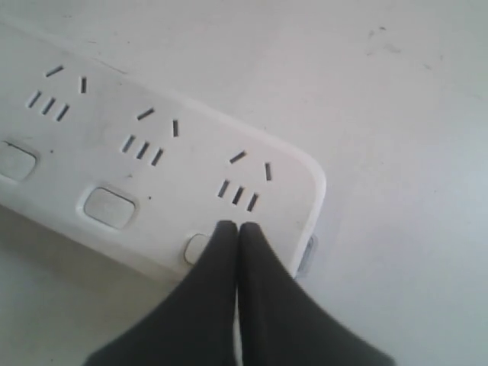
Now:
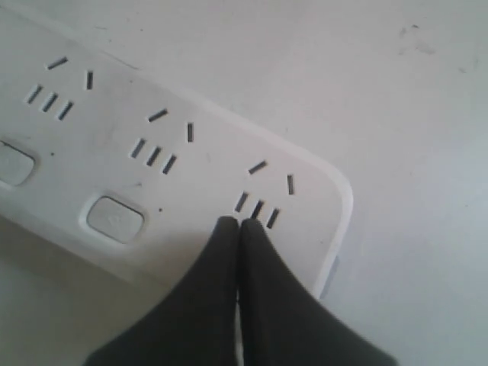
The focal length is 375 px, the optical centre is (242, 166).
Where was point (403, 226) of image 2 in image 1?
[374, 236]
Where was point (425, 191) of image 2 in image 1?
[393, 205]
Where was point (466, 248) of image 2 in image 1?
[431, 254]
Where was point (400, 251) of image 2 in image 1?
[372, 258]
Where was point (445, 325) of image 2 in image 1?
[414, 323]
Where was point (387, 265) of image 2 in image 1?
[361, 271]
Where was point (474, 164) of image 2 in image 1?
[436, 180]
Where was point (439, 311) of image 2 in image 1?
[409, 311]
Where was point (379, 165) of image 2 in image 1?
[351, 183]
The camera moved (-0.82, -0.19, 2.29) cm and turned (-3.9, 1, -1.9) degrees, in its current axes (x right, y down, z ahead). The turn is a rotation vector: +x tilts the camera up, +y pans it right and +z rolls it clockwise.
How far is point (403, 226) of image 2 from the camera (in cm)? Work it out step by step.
Same point in image 1: (374, 236)
Lens distortion: small
With the camera's turn undone = (374, 236) rotated by (3.9, -1, 1.9) degrees = (363, 214)
Disparity in x = 363 - 403 = -40 px
Pixels from centre = 363 - 242 = 121 px
Depth = (focal length × move right - pixels from centre × move ahead) / disparity = (375 × (-0.82) - 121 × 2.29) / (-40) = (-307.5 - 277.09) / (-40) = -584.59 / (-40) = 14.6 cm
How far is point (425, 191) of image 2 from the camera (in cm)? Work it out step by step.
Same point in image 1: (393, 205)
Lens distortion: small
With the camera's turn undone = (393, 205) rotated by (3.9, -1, 1.9) degrees = (384, 184)
Disparity in x = 384 - 425 = -41 px
Pixels from centre = 384 - 242 = 142 px
Depth = (focal length × move right - pixels from centre × move ahead) / disparity = (375 × (-0.82) - 142 × 2.29) / (-41) = (-307.5 - 325.18) / (-41) = -632.68 / (-41) = 15.4 cm
